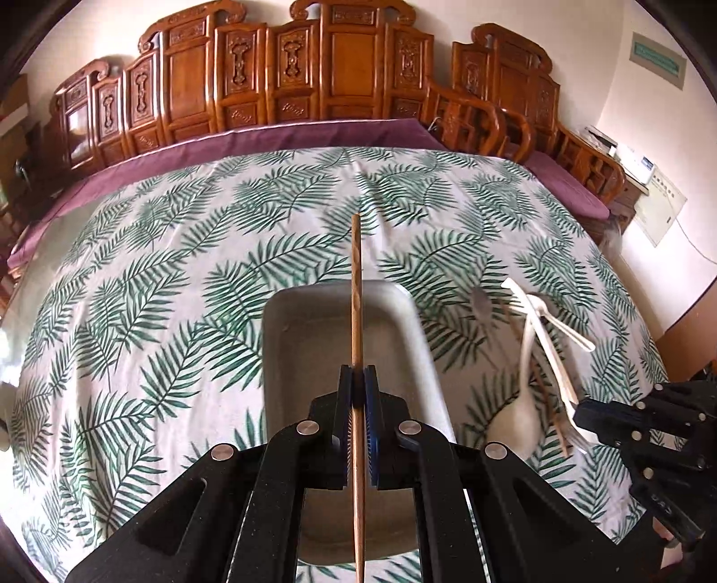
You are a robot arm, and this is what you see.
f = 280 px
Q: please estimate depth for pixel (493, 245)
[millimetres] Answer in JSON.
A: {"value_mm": 367}
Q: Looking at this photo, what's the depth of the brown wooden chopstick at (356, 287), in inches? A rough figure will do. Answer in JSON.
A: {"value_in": 6}
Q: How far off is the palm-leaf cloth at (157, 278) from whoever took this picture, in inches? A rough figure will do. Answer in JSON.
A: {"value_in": 11}
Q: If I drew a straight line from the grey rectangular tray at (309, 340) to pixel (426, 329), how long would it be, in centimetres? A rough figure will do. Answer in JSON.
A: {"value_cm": 12}
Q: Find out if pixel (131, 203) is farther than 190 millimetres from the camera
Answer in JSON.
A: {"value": true}
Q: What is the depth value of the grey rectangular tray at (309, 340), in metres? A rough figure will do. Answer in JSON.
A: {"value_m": 0.25}
